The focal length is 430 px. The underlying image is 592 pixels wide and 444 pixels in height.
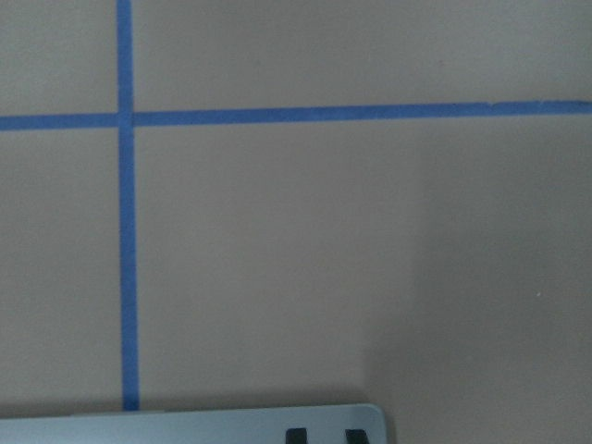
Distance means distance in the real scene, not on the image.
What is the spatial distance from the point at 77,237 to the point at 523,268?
0.282m

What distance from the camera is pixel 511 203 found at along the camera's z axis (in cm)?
27.6

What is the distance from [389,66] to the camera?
284mm

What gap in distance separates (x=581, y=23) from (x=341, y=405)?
0.297 metres

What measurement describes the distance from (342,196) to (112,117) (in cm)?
15.7

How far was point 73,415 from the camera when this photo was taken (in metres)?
0.255

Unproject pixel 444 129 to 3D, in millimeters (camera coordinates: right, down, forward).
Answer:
(97, -62, 280)

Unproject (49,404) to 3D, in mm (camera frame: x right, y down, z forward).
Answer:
(-150, 110, 260)

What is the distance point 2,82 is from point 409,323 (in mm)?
305

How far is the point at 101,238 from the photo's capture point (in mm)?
271

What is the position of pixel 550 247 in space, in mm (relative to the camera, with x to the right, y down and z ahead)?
(162, 15, 273)

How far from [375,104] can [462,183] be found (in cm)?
7.7

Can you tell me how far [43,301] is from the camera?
10.48 inches

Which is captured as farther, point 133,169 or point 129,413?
point 133,169

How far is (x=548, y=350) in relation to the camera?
0.267 meters

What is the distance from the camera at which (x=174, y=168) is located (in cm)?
27.6

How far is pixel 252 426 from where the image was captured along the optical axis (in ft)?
0.823

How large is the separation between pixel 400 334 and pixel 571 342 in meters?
0.108

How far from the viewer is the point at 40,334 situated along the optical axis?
0.264 metres

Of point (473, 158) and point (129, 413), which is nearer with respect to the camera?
point (129, 413)
